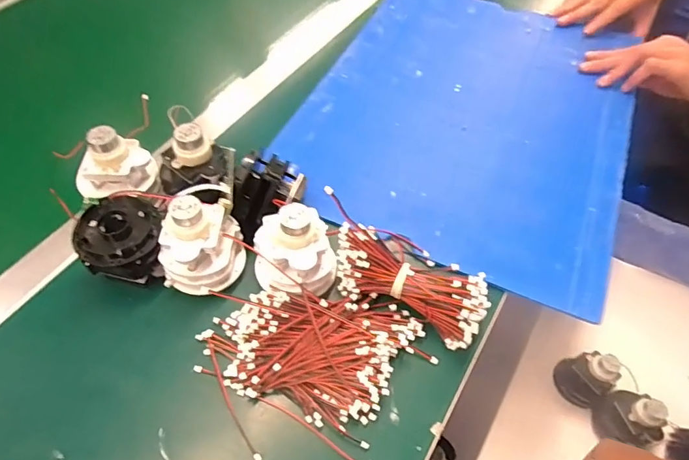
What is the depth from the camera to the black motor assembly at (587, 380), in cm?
60.9
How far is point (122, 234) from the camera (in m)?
0.35
